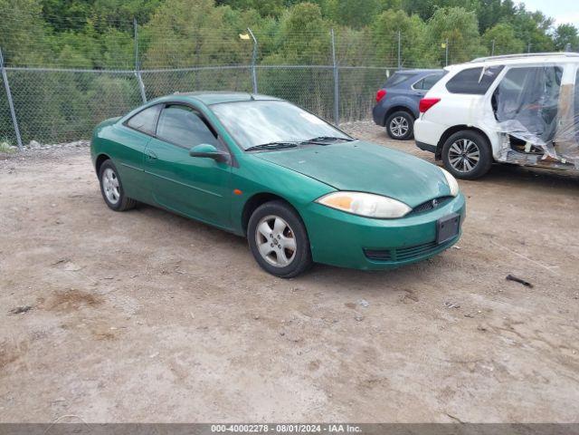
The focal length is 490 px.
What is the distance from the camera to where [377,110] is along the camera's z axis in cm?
1165

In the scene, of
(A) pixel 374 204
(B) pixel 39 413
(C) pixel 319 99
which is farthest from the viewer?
(C) pixel 319 99

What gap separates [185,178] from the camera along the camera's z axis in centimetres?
456

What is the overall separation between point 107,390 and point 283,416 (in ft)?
3.22

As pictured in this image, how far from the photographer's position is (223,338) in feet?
10.4

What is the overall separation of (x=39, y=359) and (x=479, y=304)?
2993 millimetres

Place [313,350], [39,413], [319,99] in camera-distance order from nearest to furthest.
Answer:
[39,413] → [313,350] → [319,99]

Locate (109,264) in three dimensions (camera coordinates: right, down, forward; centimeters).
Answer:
(-160, 41, 438)

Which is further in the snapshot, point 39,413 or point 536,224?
point 536,224

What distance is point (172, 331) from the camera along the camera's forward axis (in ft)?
10.7

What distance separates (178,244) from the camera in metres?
4.86

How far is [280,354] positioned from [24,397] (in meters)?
1.42

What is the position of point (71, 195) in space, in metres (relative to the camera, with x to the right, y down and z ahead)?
(-2.94, -0.30, 6.62)

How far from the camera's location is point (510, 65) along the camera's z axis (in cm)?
683

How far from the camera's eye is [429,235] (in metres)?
3.73

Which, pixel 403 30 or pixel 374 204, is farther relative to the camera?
pixel 403 30

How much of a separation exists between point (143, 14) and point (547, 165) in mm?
28962

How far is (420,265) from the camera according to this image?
4316mm

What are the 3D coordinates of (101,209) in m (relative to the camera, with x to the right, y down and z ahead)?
(-2.27, -0.09, 5.96)

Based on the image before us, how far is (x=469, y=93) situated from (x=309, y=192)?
180 inches

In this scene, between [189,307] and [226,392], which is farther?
[189,307]

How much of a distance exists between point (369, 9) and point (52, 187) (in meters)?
30.9

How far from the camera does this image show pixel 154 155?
488cm
